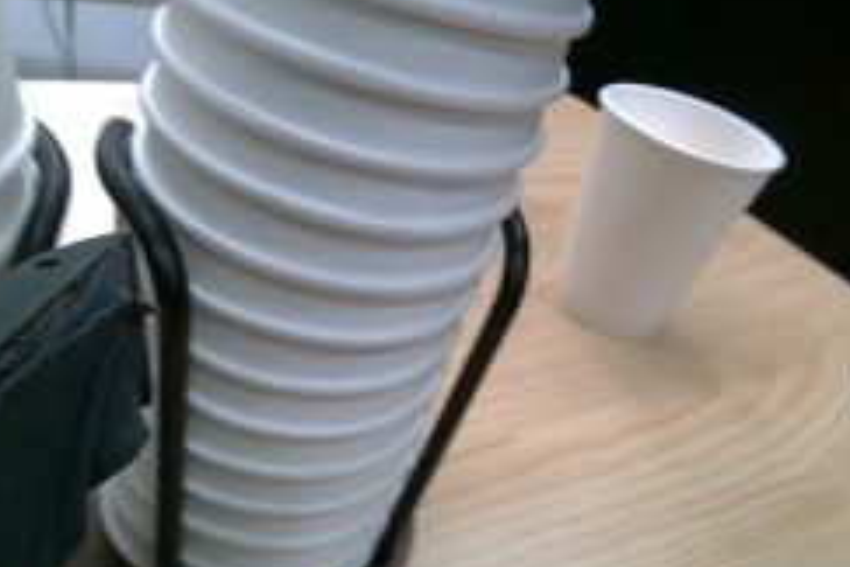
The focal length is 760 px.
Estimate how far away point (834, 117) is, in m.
1.20
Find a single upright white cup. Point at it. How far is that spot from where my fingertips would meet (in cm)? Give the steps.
Where the fingertips would meet: pixel (490, 302), depth ≈ 11.4 cm
Single upright white cup: pixel (655, 204), depth ≈ 34.6 cm
Ahead = object depth - fingertip depth = 34.6 - 11.4 = 23.2 cm
Right of the fingertips ≈ 9.5 cm
Down from the fingertips ≈ -2.9 cm
Distance = √(ahead² + right² + down²) = √(23.2² + 9.5² + (-2.9)²) = 25.2 cm
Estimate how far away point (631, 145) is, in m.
0.34
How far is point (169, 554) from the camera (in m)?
0.19
